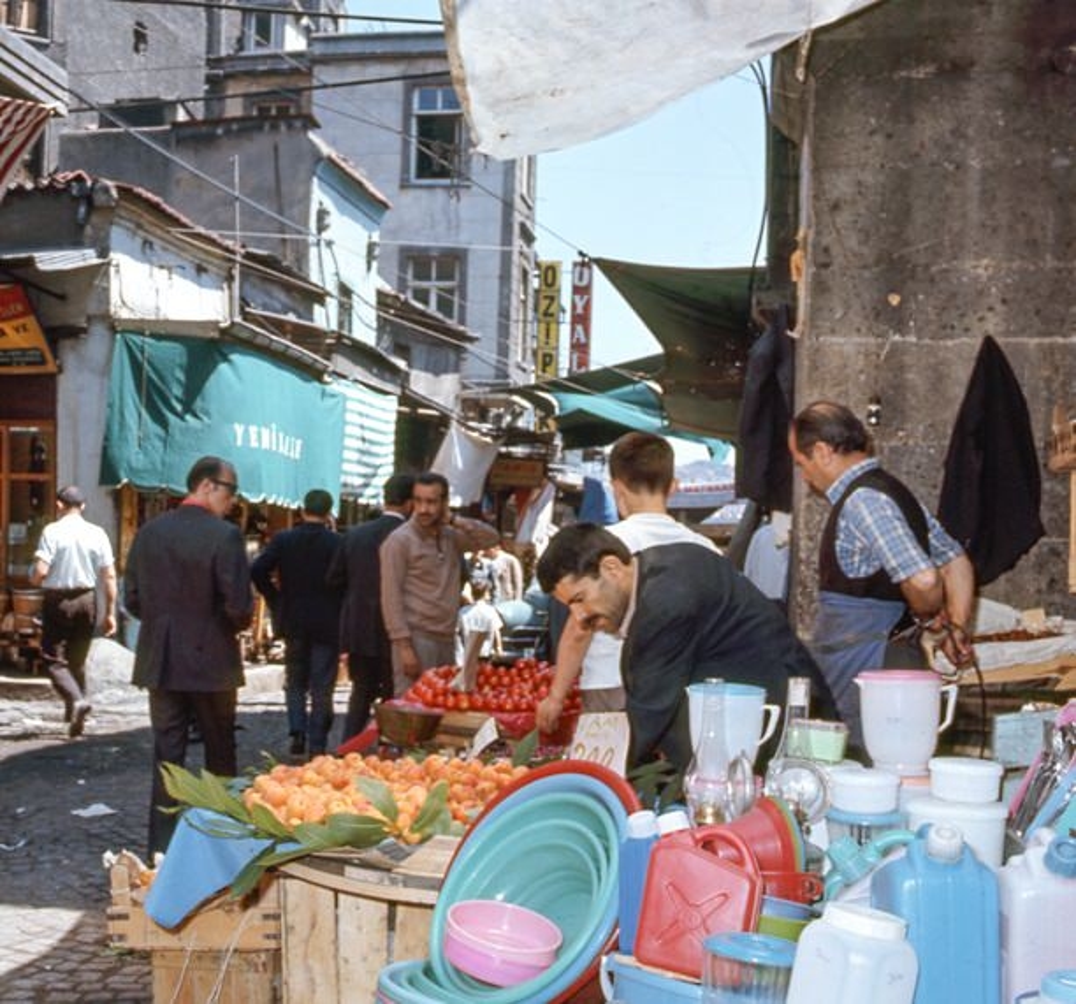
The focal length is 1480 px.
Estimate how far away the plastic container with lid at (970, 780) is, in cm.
266.0
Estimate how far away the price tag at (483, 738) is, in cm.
588.7
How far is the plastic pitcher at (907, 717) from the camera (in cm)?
330.1
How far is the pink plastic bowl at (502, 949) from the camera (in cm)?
321.9
